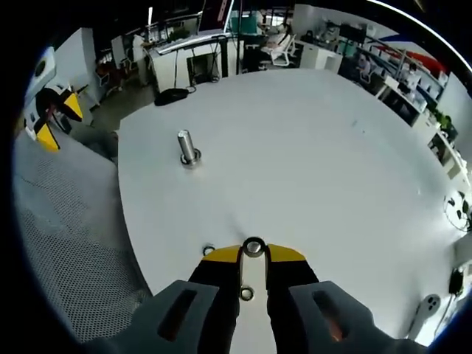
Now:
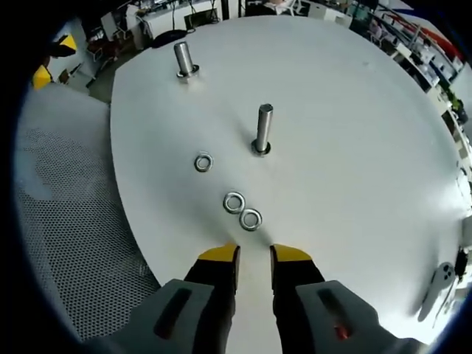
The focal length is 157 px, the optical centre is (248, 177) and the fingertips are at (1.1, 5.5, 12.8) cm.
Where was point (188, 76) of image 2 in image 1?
[191, 164]
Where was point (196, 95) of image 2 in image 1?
[200, 180]
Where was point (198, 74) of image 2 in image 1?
[201, 160]
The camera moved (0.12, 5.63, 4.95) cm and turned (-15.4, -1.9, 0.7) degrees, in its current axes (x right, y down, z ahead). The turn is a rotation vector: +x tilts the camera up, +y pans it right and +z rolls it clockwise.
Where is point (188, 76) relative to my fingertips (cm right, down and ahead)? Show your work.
Same point in image 1: (191, 164)
Lens distortion: too large to triangulate
Depth ≈ 17.5 cm
Right of the camera ≈ -8.5 cm
Down from the camera ≈ -14.2 cm
Offset = (right, down, depth) − fingertips = (-8.5, -14.2, 17.5) − (1.1, 5.5, 12.8) = (-9.6, -19.7, 4.7) cm
Between the fingers? no
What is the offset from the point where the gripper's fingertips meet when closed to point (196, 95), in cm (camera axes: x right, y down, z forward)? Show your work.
Same point in image 1: (200, 180)
Lens distortion: too large to triangulate
Depth ≈ 17.6 cm
Right of the camera ≈ -6.8 cm
Down from the camera ≈ -10.7 cm
Offset = (right, down, depth) − fingertips = (-6.8, -10.7, 17.6) − (1.1, 5.5, 12.8) = (-7.9, -16.2, 4.8) cm
Between the fingers? no
